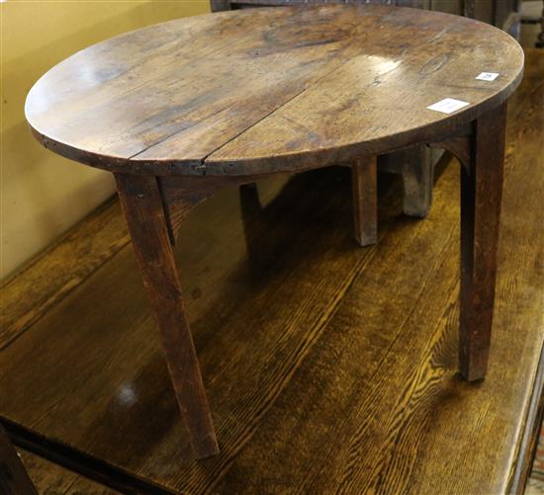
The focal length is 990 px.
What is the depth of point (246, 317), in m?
1.85
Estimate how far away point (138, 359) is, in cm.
179.0
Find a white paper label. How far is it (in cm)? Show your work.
Location: (448, 105)
Edge pixels: (427, 108), (469, 104)
Size in the image = √((469 - 427)² + (108 - 104)²) = 42 px
Real size ≈ 5.6 cm
Distance from the camera = focal length · real size / size in the image = 990 · 5.6 / 42 = 132.0 cm
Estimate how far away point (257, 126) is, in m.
1.35
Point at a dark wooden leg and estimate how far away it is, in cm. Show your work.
Location: (167, 304)
Edge pixels: (134, 176), (207, 454)
Size in the image = √((207 - 134)² + (454 - 176)²) = 287 px
Real size ≈ 40.9 cm
Distance from the camera = focal length · real size / size in the image = 990 · 40.9 / 287 = 141.1 cm
